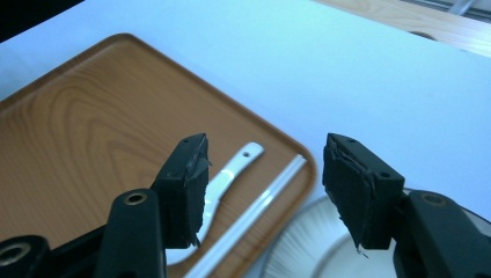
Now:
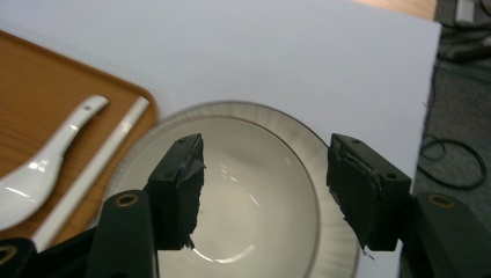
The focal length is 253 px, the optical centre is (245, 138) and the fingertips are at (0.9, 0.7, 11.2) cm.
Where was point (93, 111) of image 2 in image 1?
[251, 159]
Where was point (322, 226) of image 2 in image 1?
out of view
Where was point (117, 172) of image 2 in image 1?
[283, 242]
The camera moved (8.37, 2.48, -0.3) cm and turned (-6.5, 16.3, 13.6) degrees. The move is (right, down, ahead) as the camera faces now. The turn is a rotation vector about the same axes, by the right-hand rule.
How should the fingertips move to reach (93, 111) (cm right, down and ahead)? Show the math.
Same point in image 1: (251, 159)
Lens distortion: small
Corrected for the turn = (251, 159) rotated by (6.5, -16.3, -13.6) degrees = (180, 137)
Shift in x = 180 − 93 = 87 px
Pixels from centre = 180 − 245 = -65 px
Depth = (focal length × move right − pixels from centre × move ahead) / shift = (253 × 8.37 − (-65) × (-0.3)) / 87 = (2117.61 − 19.5) / 87 = 2098.11 / 87 = 24.1 cm
Right of the camera = (x − centre x) × depth / focal length = (93 − 245) × 24.1 / 253 = -14.5 cm
Down from the camera = (y − centre y) × depth / focal length = (111 − 138) × 24.1 / 253 = -2.6 cm
Offset = (right, down, depth) − fingertips = (-14.5, -2.6, 24.1) − (0.9, 0.7, 11.2) = (-15.4, -3.3, 12.9) cm
Between the fingers? no
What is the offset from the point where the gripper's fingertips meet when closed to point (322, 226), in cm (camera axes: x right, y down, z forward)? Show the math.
Same point in image 1: out of view, so can't triangulate
Depth ≈ 18.5 cm
Right of the camera = (x − centre x) × depth / focal length = (322 − 245) × 18.5 / 253 = 5.6 cm
Down from the camera = (y − centre y) × depth / focal length = (226 − 138) × 18.5 / 253 = 6.4 cm
Offset = (right, down, depth) − fingertips = (5.6, 6.4, 18.5) − (0.9, 0.7, 11.2) = (4.7, 5.7, 7.3) cm
Between the fingers? no
